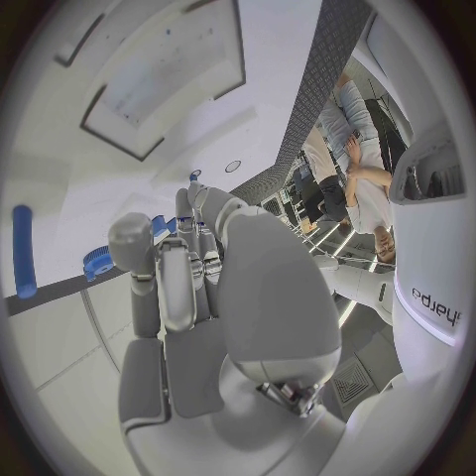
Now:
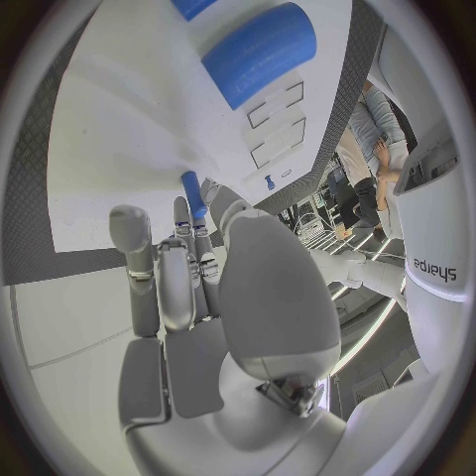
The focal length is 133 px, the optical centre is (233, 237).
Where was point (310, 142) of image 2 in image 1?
[272, 114]
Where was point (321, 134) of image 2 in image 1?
[291, 103]
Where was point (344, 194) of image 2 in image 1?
[309, 191]
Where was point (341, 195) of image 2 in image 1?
[306, 191]
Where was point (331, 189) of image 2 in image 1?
[297, 186]
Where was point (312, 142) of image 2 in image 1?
[276, 115]
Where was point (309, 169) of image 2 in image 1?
[272, 162]
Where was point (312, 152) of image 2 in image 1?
[276, 135]
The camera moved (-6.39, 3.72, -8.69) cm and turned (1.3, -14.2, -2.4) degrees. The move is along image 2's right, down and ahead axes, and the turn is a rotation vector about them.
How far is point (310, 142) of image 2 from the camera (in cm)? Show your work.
In image 1: (272, 114)
Lens distortion: too large to triangulate
Depth ≈ 18.5 cm
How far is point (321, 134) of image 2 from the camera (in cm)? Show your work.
In image 1: (291, 103)
Lens distortion: too large to triangulate
Depth ≈ 17.4 cm
